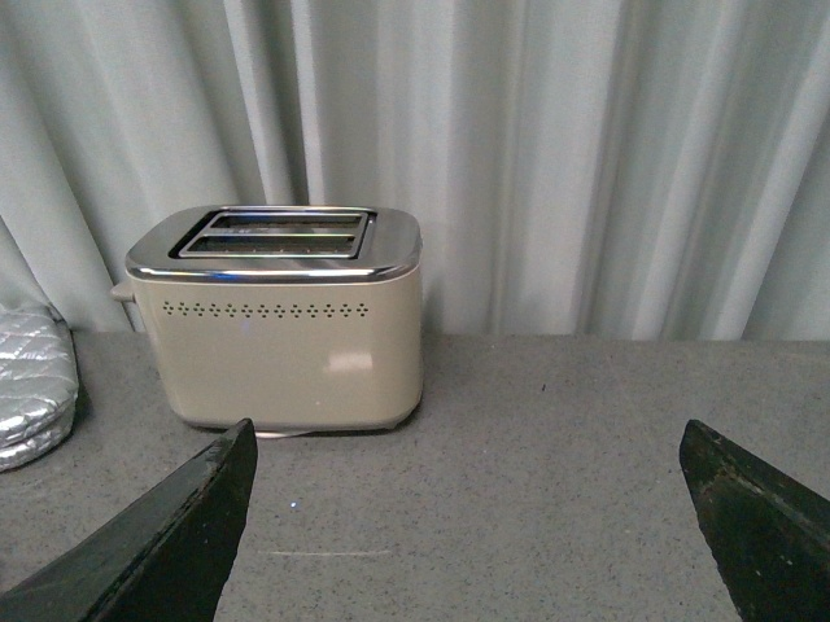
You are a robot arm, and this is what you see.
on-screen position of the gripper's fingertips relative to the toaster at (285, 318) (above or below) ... below
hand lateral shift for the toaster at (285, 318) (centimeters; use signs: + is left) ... +11.5
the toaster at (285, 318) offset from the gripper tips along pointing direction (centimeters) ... 29.0
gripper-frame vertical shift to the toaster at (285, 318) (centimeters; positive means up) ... -14.3
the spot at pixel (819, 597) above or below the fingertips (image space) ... below
